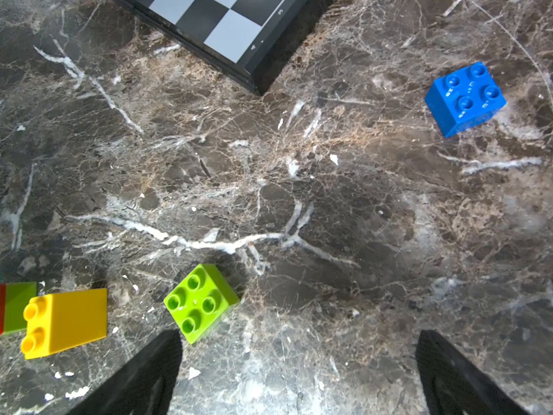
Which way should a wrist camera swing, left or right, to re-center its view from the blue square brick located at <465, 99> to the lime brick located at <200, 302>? Left.
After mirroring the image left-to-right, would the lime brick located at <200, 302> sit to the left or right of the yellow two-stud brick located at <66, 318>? Left.
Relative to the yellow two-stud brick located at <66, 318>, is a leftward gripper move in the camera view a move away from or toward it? Toward.
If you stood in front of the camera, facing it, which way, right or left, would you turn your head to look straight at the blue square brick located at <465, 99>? Left.
